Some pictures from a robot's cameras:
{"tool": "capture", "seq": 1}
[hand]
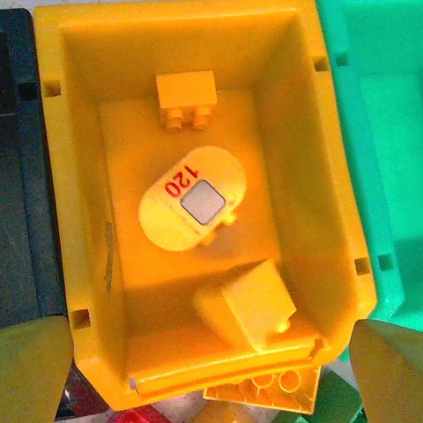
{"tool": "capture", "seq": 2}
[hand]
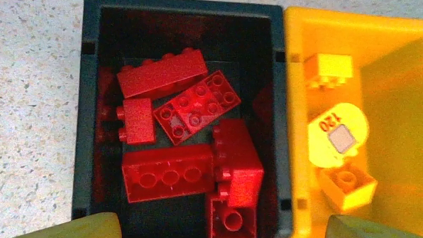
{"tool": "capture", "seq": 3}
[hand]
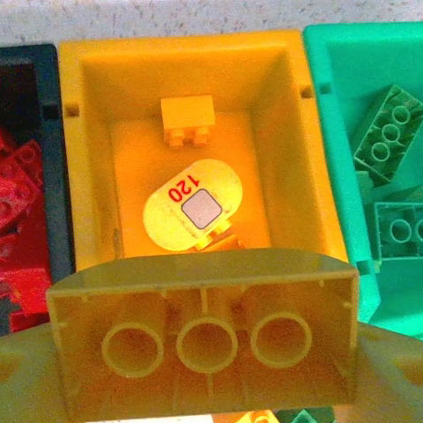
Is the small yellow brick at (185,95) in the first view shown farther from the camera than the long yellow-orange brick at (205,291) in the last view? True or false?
true
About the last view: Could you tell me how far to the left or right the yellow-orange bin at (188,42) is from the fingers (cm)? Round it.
1 left
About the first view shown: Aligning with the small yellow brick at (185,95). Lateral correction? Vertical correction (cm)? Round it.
1 left, 4 up
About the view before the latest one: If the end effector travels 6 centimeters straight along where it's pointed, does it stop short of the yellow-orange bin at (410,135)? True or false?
true
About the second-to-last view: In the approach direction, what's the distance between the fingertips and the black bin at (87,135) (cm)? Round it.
6
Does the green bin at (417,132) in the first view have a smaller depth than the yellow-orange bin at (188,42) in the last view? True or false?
false
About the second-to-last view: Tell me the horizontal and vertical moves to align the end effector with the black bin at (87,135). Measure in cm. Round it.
7 left, 0 up
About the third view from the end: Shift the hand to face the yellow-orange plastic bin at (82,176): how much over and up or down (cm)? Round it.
5 left, 2 up
